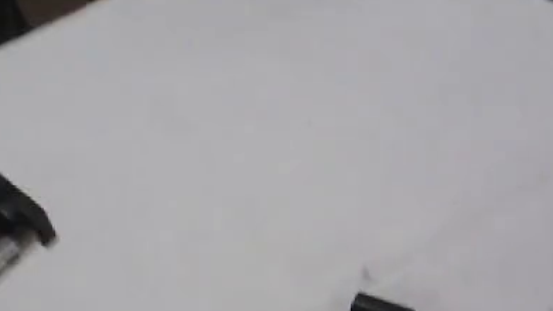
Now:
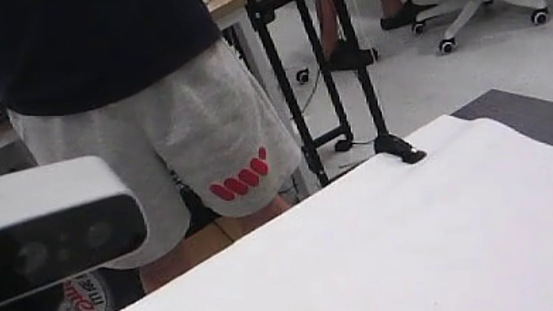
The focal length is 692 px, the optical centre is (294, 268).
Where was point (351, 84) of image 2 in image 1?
out of view
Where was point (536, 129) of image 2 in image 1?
out of view
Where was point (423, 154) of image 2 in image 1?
out of view
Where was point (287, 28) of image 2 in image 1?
out of view
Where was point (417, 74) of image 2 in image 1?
out of view
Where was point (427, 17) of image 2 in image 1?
out of view
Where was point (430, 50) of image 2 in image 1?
out of view
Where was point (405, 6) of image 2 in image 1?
out of view
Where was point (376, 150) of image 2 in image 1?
out of view
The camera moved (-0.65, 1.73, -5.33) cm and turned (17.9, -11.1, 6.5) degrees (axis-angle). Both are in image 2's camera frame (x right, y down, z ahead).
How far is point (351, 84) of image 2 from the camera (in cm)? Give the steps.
Match in image 1: out of view, so can't triangulate
Depth: about 293.0 cm
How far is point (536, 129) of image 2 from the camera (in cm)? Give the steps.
Match in image 1: out of view, so can't triangulate
Depth: about 67.1 cm
